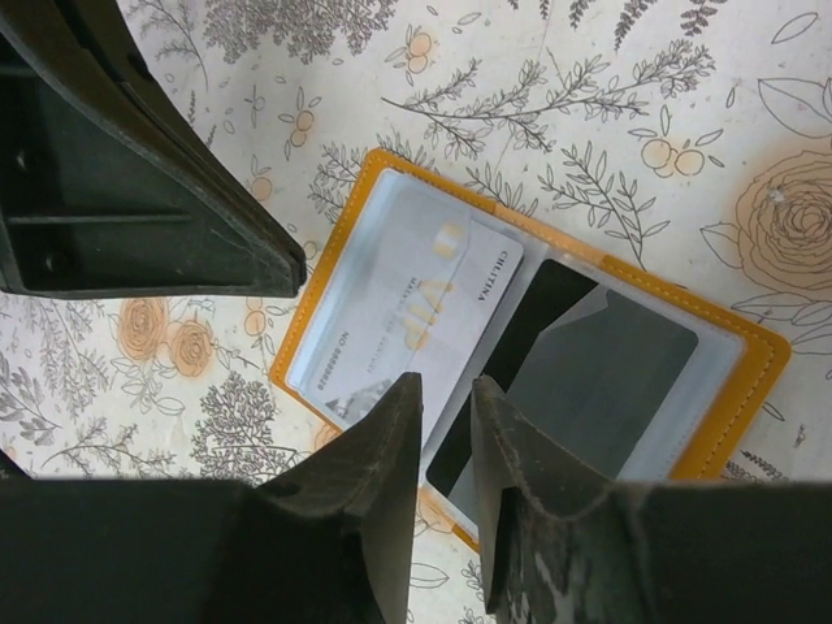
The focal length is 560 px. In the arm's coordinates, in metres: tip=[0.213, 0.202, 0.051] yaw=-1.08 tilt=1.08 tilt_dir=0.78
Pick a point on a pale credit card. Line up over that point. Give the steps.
Pale credit card: pixel (417, 291)
Going straight down, the gripper lands at: (512, 387)
Offset right in the image ~ -0.029 m
Offset up in the image ~ 0.033 m
Image right, in the arm's axes = (cos(yaw), sin(yaw)) = (cos(-1.08), sin(-1.08)) = (0.471, -0.882)
Image up, in the arm's axes = (-sin(yaw), cos(yaw)) = (0.882, 0.471)
Move = offset right * image right + offset up * image up = -0.029 * (0.471, -0.882) + 0.033 * (0.882, 0.471) = (0.015, 0.041) m
Target = tip + move = (0.213, 0.202) + (0.015, 0.041) = (0.228, 0.243) m
Distance to move = sqrt(0.015**2 + 0.041**2) = 0.044 m
Lined up before moving (within 0.02 m)? 0.044 >= 0.02, so no
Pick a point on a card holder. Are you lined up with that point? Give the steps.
Card holder: pixel (628, 364)
Going straight down, the gripper lands at: (512, 387)
Offset right in the image ~ 0.040 m
Offset up in the image ~ 0.006 m
Image right, in the arm's axes = (cos(yaw), sin(yaw)) = (cos(-1.08), sin(-1.08)) = (0.471, -0.882)
Image up, in the arm's axes = (-sin(yaw), cos(yaw)) = (0.882, 0.471)
Move = offset right * image right + offset up * image up = 0.040 * (0.471, -0.882) + 0.006 * (0.882, 0.471) = (0.024, -0.032) m
Target = tip + move = (0.213, 0.202) + (0.024, -0.032) = (0.237, 0.170) m
Distance to move = sqrt(0.024**2 + (-0.032)**2) = 0.040 m
Lined up (within 0.02 m)? 0.040 >= 0.02, so no
